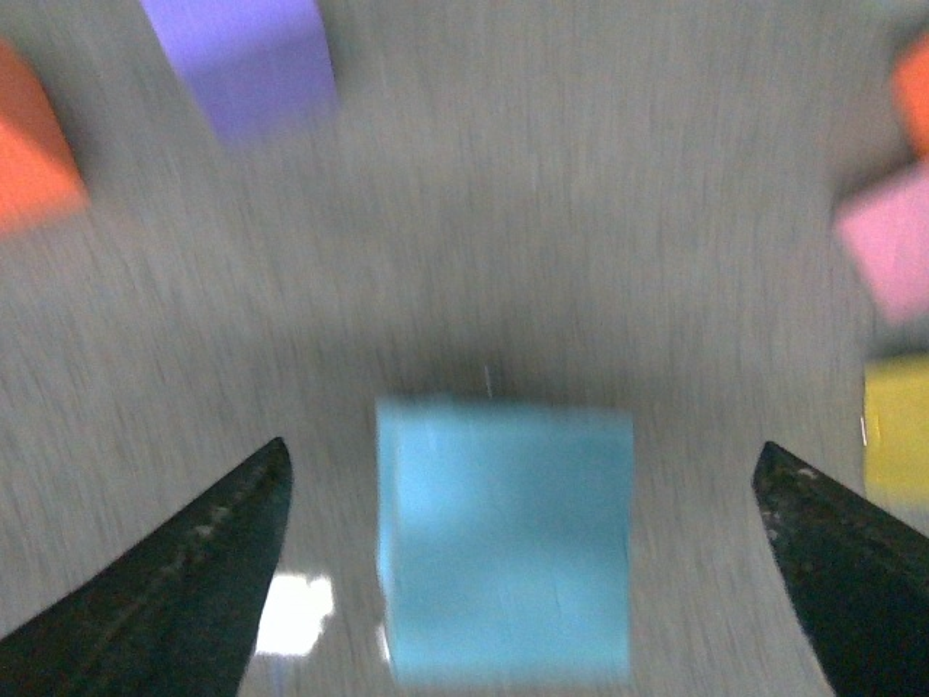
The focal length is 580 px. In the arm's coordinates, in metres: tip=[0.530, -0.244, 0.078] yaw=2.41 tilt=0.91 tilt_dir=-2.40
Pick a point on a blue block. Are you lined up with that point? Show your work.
Blue block: pixel (508, 497)
Where the gripper would land if lowered straight down: (472, 509)
Error right in the image ~ 0.009 m
Error up in the image ~ 0.003 m
Image right, in the arm's axes = (cos(yaw), sin(yaw)) = (cos(2.41), sin(2.41)) = (-0.744, 0.668)
Image up, in the arm's axes = (-sin(yaw), cos(yaw)) = (-0.668, -0.744)
Move = error right * image right + error up * image up = 0.009 * (-0.744, 0.668) + 0.003 * (-0.668, -0.744) = (-0.009, 0.004) m
Goal = tip + move = (0.530, -0.244) + (-0.009, 0.004) = (0.521, -0.240) m
Distance to move = sqrt((-0.009)**2 + 0.004**2) = 0.010 m
Lined up (within 0.02 m)? 0.010 < 0.02, so yes
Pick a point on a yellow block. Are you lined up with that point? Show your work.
Yellow block: pixel (894, 384)
Where the gripper would land if lowered straight down: (472, 509)
Error right in the image ~ 0.231 m
Error up in the image ~ 0.081 m
Image right, in the arm's axes = (cos(yaw), sin(yaw)) = (cos(2.41), sin(2.41)) = (-0.744, 0.668)
Image up, in the arm's axes = (-sin(yaw), cos(yaw)) = (-0.668, -0.744)
Move = error right * image right + error up * image up = 0.231 * (-0.744, 0.668) + 0.081 * (-0.668, -0.744) = (-0.226, 0.094) m
Goal = tip + move = (0.530, -0.244) + (-0.226, 0.094) = (0.304, -0.150) m
Distance to move = sqrt((-0.226)**2 + 0.094**2) = 0.245 m
Lined up (within 0.02 m)? 0.245 >= 0.02, so no
